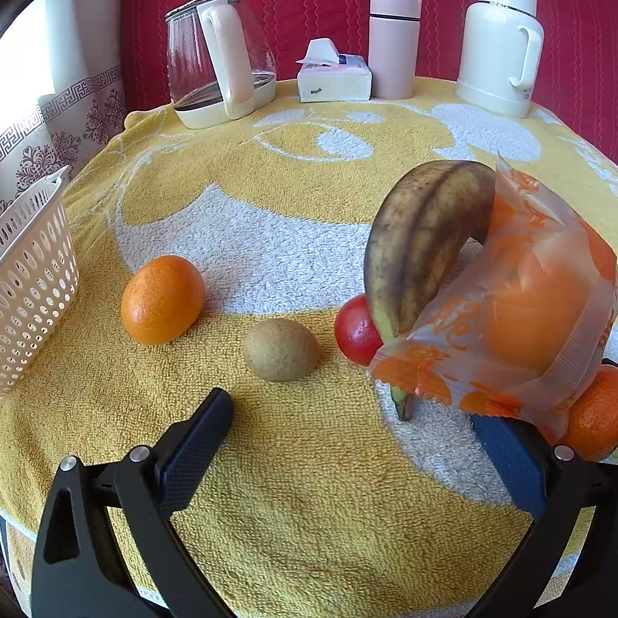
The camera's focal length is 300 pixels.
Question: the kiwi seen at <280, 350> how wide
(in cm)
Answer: About 2.8 cm, judging by the image.

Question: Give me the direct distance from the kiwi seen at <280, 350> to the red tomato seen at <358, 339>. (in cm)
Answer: They're about 2.8 cm apart.

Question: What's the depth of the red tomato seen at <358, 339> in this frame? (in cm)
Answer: 10.6 cm.

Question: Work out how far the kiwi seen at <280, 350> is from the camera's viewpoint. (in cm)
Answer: About 10.2 cm.

